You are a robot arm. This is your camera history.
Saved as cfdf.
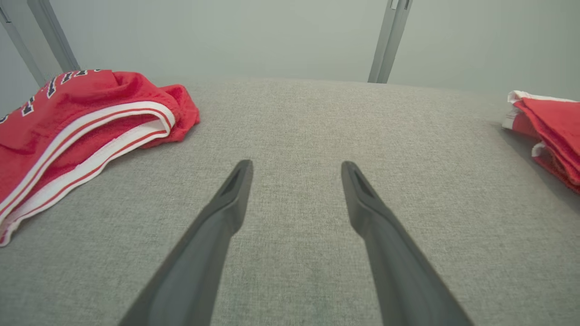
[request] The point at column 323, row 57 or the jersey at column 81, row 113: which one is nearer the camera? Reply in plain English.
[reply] The jersey at column 81, row 113 is closer to the camera.
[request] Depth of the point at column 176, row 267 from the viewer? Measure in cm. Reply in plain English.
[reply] The depth is 5.9 cm.
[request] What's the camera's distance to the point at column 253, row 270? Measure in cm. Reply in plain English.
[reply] I'd say 15.2 cm.
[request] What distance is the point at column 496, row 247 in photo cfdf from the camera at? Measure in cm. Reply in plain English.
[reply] 16.5 cm or so.
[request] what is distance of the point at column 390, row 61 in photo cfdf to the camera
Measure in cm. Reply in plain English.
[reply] Looks like 69.4 cm.
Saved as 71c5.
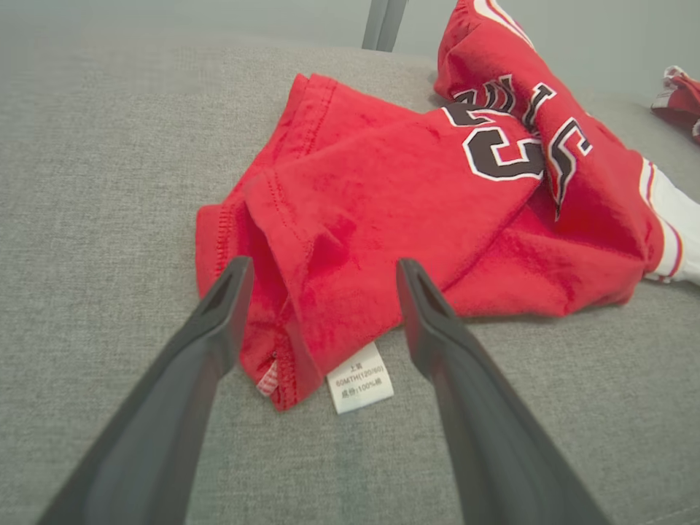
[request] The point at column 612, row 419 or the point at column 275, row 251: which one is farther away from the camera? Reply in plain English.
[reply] It would be the point at column 612, row 419.
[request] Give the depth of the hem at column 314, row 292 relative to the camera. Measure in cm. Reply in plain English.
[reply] Its depth is about 15.3 cm.
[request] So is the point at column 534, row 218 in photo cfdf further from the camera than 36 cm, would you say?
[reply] no
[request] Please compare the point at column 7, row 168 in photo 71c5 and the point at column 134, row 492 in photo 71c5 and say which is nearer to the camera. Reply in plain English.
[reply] The point at column 134, row 492 in photo 71c5 is closer.
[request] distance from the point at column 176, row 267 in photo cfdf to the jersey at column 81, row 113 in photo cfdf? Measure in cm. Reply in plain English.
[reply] Estimated: 23.9 cm.
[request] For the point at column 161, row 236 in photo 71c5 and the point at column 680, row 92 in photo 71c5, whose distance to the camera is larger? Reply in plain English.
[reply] I think the point at column 680, row 92 in photo 71c5.
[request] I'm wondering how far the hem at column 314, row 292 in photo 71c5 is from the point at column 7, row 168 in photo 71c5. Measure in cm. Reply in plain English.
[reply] Close to 17.7 cm.
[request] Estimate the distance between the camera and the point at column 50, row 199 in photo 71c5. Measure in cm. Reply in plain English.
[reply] I'd estimate 16.0 cm.
